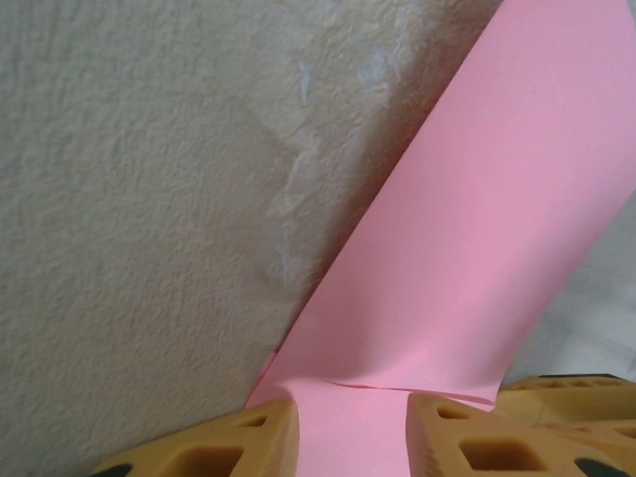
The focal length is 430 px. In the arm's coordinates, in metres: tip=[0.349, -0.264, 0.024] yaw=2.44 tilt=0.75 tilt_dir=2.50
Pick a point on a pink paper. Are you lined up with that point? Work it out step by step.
Pink paper: at (527, 157)
Going straight down, the gripper lands at: (329, 398)
Error right in the picture ≈ 0.073 m
Error up in the picture ≈ 0.047 m
Picture right, in the arm's axes = (cos(yaw), sin(yaw)) = (cos(2.44), sin(2.44)) = (-0.764, 0.645)
Picture up, in the arm's axes = (-sin(yaw), cos(yaw)) = (-0.645, -0.764)
Move = error right × picture right + error up × picture up = 0.073 × (-0.764, 0.645) + 0.047 × (-0.645, -0.764) = (-0.086, 0.011) m
Target = tip + move = (0.349, -0.264) + (-0.086, 0.011) = (0.263, -0.253) m
Distance to move = √((-0.086)² + 0.011²) = 0.087 m
Lined up (within 0.02 m)? 0.087 ≥ 0.02, so no
